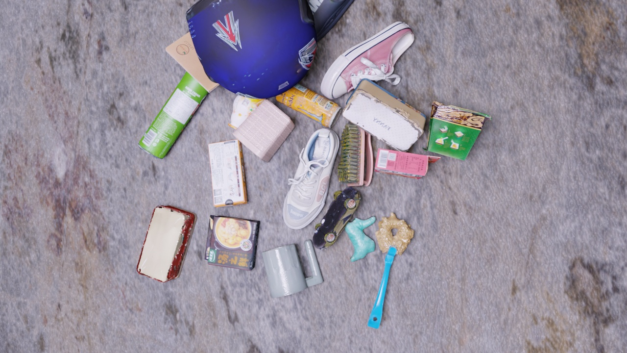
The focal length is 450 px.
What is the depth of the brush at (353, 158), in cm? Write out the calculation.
Opposite edges: (355, 124), (348, 186)
True size across the view ≈ 13.9 cm
Size in pixels = √((355 - 348)² + (186 - 124)²) = 62 px
Distance = focal length · true size / size in pixels = 450 · 13.9 / 62 = 100.9 cm
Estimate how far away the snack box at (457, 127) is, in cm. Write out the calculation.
Opposite edges: (432, 104), (490, 118)
True size across the view ≈ 12.8 cm
Size in pixels = √((490 - 432)² + (118 - 104)²) = 60 px
Distance = focal length · true size / size in pixels = 450 · 12.8 / 60 = 96.0 cm
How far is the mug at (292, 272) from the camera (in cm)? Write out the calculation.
Opposite edges: (266, 276), (318, 261)
True size across the view ≈ 12.0 cm
Size in pixels = √((318 - 266)² + (276 - 261)²) = 54 px
Distance = focal length · true size / size in pixels = 450 · 12.0 / 54 = 100.0 cm
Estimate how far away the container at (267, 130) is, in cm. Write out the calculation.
Opposite edges: (281, 110), (249, 149)
True size across the view ≈ 11.5 cm
Size in pixels = √((281 - 249)² + (149 - 110)²) = 50 px
Distance = focal length · true size / size in pixels = 450 · 11.5 / 50 = 103.5 cm
